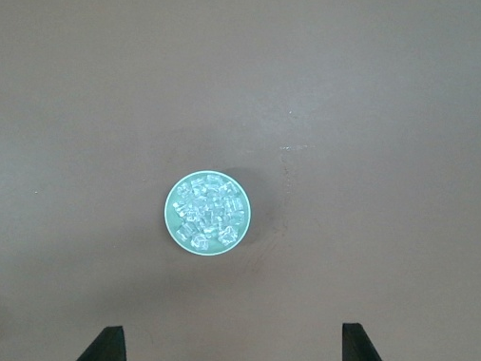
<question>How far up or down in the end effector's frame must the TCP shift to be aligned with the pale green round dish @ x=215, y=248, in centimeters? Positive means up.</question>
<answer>-7.2</answer>
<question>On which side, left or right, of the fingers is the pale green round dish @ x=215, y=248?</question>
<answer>left</answer>
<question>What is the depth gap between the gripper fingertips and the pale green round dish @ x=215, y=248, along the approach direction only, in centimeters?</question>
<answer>42.5</answer>
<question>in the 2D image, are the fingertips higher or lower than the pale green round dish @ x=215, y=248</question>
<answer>lower</answer>
